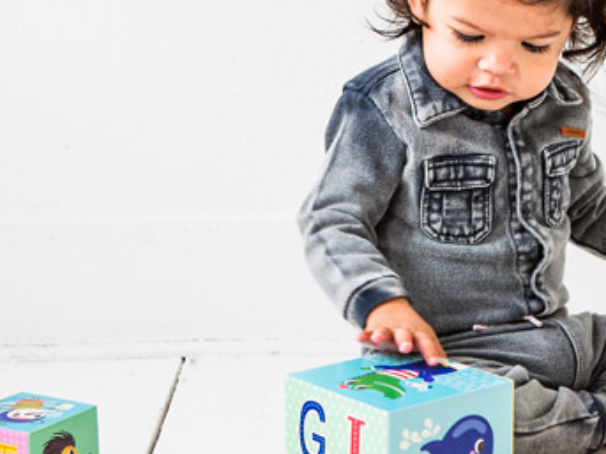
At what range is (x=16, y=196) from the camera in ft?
6.07

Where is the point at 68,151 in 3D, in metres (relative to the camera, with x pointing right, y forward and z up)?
(-0.29, 1.83, 0.09)

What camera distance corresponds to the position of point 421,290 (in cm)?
145

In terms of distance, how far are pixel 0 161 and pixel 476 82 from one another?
0.73 metres

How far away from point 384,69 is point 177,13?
421mm

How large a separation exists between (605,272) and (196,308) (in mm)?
527

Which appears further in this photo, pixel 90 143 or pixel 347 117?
pixel 90 143

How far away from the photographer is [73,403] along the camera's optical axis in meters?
1.33

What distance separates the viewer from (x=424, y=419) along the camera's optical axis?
45.9 inches

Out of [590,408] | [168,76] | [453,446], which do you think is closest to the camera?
[453,446]

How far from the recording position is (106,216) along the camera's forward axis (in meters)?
1.85

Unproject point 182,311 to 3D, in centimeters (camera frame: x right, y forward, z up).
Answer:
(-15, 187, -11)

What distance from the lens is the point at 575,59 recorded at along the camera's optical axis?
153 cm

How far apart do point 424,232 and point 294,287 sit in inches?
17.4

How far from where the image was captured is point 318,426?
3.98 ft

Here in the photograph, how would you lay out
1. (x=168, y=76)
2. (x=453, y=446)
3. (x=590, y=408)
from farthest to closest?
(x=168, y=76), (x=590, y=408), (x=453, y=446)

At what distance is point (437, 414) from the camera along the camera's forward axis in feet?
3.85

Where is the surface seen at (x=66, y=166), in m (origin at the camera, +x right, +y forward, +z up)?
(-0.30, 1.84, 0.08)

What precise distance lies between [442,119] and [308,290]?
1.62ft

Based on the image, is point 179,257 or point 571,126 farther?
point 179,257

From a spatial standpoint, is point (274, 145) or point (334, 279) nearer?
point (334, 279)

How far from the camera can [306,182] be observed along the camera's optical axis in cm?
183

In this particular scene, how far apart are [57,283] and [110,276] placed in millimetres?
68
